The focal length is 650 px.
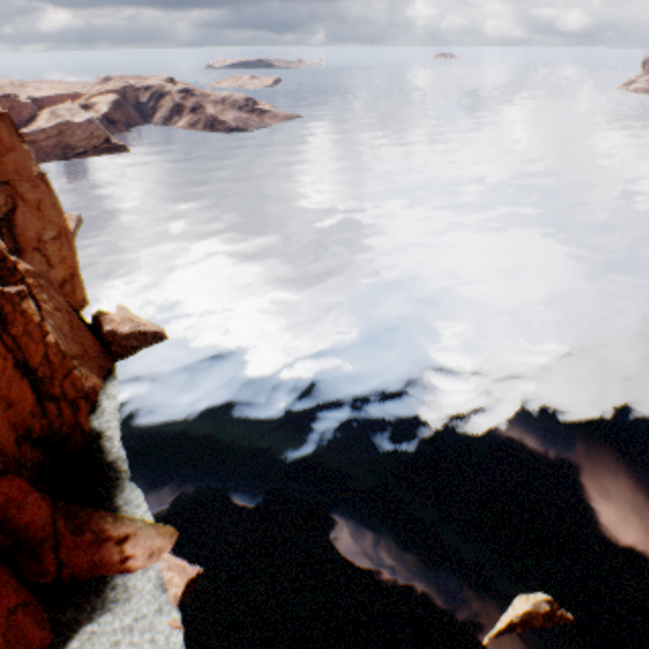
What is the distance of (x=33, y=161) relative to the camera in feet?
196

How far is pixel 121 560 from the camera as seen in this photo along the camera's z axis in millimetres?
35208

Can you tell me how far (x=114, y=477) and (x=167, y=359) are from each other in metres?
14.0

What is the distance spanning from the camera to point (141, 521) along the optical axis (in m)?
37.4

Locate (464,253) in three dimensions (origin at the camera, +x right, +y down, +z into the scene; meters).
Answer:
(16.11, -8.32, 73.14)

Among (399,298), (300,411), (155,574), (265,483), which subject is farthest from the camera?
(399,298)

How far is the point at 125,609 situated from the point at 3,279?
61.9 ft

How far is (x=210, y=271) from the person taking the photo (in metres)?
70.6

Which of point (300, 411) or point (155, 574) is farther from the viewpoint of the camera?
point (300, 411)

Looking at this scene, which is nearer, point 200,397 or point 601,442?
point 601,442

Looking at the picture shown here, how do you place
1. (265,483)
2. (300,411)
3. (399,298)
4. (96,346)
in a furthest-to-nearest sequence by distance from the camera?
(399,298), (96,346), (300,411), (265,483)

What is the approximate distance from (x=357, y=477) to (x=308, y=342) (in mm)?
16962

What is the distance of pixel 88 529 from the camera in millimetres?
35610

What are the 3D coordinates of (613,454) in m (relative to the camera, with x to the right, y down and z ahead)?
(18.09, 7.81, 41.72)

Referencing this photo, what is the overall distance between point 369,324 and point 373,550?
82.2 ft

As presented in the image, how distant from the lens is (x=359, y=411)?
154 feet

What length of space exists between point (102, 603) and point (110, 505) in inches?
276

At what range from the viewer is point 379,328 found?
57627 mm

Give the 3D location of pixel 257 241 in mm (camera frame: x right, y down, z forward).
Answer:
(-7954, -10412, 78729)

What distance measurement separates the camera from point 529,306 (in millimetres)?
60494

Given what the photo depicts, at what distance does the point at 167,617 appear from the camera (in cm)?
3325

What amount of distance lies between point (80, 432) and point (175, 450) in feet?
19.4

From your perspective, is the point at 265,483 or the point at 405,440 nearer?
the point at 265,483
